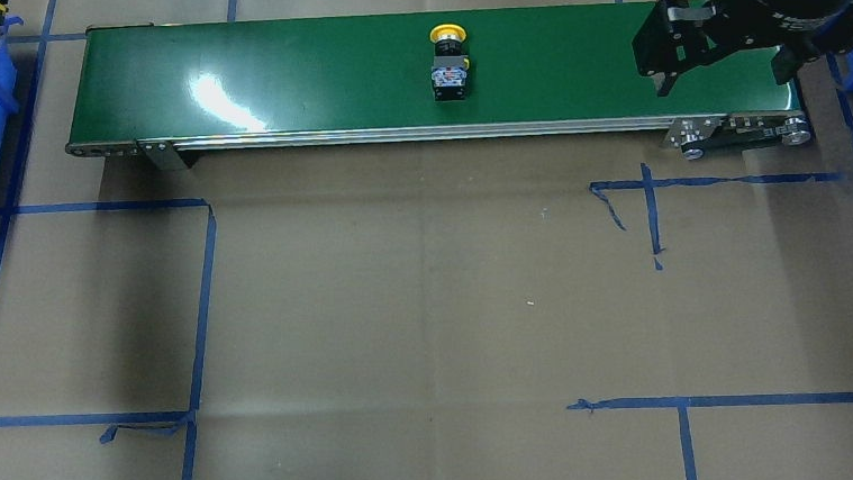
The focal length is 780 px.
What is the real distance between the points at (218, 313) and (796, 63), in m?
0.597
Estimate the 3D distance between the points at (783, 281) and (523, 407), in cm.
30.8
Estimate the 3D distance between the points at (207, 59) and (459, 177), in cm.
31.8
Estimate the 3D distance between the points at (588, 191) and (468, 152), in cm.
14.3
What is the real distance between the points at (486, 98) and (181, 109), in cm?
33.6
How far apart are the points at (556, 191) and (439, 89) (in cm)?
17.4
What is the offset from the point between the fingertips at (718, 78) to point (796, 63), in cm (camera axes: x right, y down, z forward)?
4.2, -0.5, -3.6
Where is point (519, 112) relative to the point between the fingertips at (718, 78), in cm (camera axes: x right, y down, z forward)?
-12.2, 0.0, 23.1
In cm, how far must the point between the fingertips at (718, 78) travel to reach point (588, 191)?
28.3
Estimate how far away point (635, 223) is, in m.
0.861
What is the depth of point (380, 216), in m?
0.876
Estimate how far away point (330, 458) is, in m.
0.771
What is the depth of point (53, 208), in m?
0.903
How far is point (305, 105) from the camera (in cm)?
86.3
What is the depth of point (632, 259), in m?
0.838
